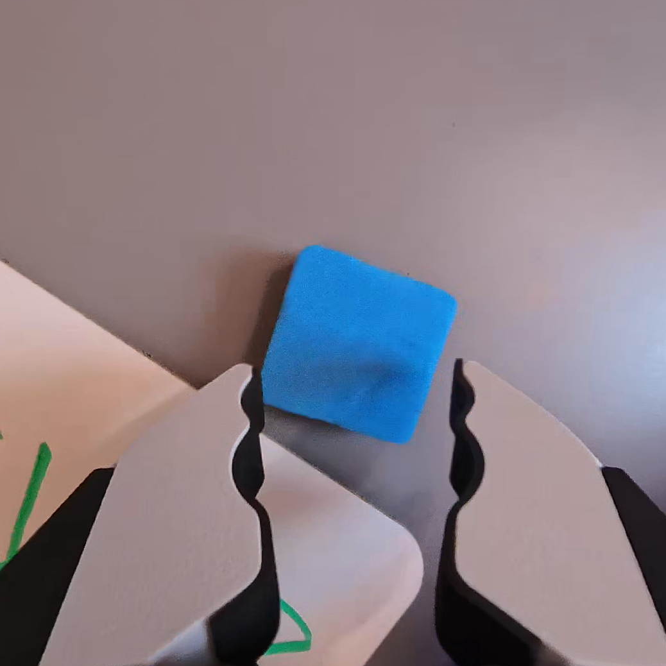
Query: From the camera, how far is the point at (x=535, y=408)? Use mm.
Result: 104
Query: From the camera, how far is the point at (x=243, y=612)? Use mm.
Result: 66
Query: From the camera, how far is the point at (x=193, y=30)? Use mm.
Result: 169
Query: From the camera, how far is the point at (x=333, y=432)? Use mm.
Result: 176
